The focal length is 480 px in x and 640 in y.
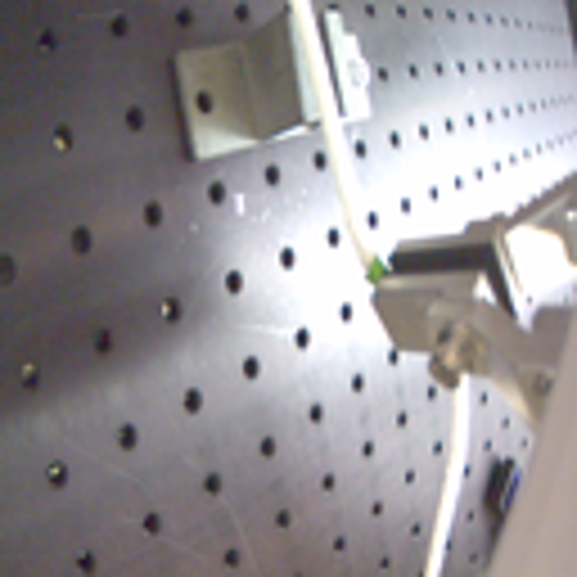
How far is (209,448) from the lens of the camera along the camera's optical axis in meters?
0.162

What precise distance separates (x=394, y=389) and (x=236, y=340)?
8.6 centimetres

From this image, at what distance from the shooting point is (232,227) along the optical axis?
0.167 m

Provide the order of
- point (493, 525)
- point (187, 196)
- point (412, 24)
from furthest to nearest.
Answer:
point (493, 525)
point (412, 24)
point (187, 196)

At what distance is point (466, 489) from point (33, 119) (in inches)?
10.22

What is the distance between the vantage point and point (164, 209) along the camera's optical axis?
0.500ft

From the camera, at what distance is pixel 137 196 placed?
14.6 centimetres

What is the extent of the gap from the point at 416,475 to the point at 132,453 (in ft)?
0.482

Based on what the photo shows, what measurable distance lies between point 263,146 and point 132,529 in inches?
4.46

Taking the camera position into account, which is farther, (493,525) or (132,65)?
(493,525)

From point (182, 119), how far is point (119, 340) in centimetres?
5.9

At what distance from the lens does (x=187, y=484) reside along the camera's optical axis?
0.157 meters

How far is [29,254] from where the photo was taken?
0.413ft

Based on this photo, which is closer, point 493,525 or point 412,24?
point 412,24

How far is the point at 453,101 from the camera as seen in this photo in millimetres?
247

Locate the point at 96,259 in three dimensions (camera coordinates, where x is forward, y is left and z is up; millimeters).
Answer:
(139, 61, 8)

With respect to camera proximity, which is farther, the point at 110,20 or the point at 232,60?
the point at 232,60

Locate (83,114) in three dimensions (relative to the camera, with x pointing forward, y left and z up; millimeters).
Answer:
(135, 65, 42)

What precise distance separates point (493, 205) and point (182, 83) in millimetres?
202

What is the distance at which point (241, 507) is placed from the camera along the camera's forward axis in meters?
0.170

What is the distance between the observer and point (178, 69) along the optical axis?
0.495 ft

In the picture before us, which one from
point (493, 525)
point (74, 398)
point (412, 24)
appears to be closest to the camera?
point (74, 398)

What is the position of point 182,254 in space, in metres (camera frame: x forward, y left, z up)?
(0.156, 0.037, 0.009)
